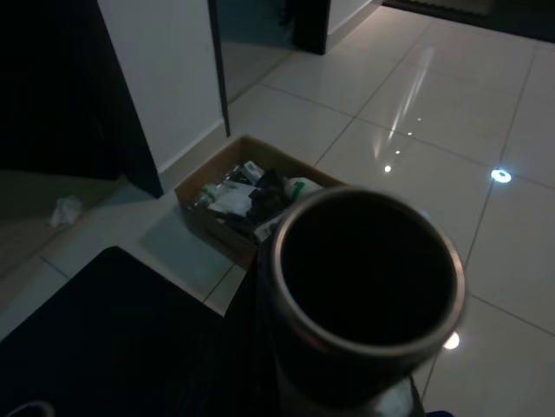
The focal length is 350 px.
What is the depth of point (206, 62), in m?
0.83
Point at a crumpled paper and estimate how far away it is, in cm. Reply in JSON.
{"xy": [65, 209], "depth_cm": 84.9}
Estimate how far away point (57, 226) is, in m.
0.83
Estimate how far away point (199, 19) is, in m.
0.76
